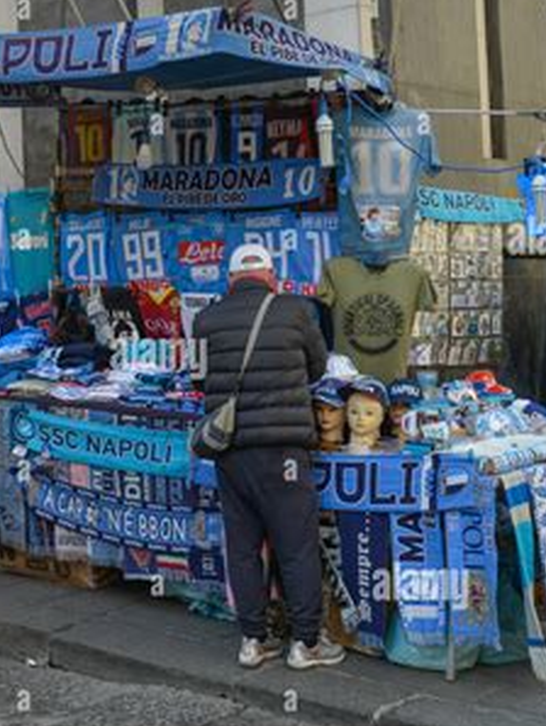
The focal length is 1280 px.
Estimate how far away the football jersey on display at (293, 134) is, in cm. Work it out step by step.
Edge pixels: (289, 105), (289, 159)
Physical span: about 30.5 cm
Span in pixels = 159 - 105 = 54 px
Distance from the camera = focal length * physical span / span in pixels = 1280 * 30.5 / 54 = 723.0 cm
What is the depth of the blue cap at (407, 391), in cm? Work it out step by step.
Edge pixels: (388, 391), (422, 392)
Physical span: about 15.7 cm
Span in pixels = sqrt((422 - 388)^2 + (392 - 391)^2) = 34 px
Distance from the camera = focal length * physical span / span in pixels = 1280 * 15.7 / 34 = 591.1 cm
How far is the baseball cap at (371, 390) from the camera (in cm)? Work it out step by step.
Edge pixels: (345, 388), (388, 394)
Physical span: about 19.7 cm
Span in pixels = sqrt((388 - 345)^2 + (394 - 388)^2) = 43 px
Distance from the camera = focal length * physical span / span in pixels = 1280 * 19.7 / 43 = 586.4 cm
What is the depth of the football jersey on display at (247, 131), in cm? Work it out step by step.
Edge pixels: (247, 107), (247, 162)
Physical span: about 31.5 cm
Span in pixels = 162 - 107 = 55 px
Distance from the camera = focal length * physical span / span in pixels = 1280 * 31.5 / 55 = 733.1 cm
